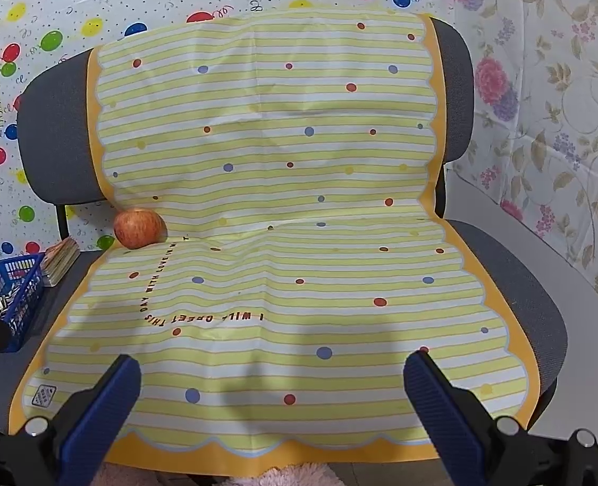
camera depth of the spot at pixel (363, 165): 20 in
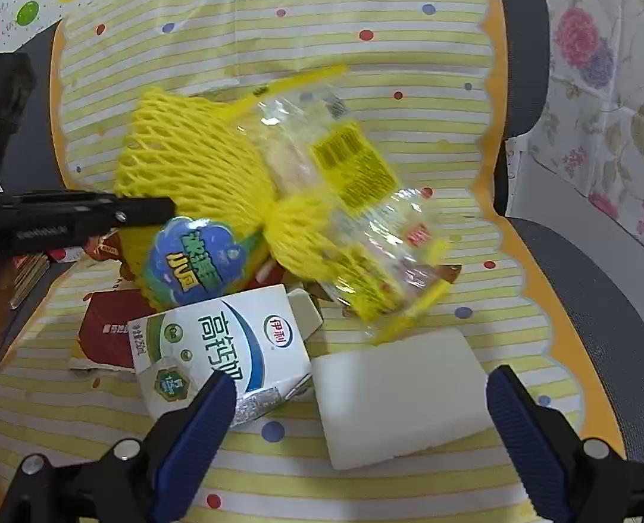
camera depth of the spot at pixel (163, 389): 8 in
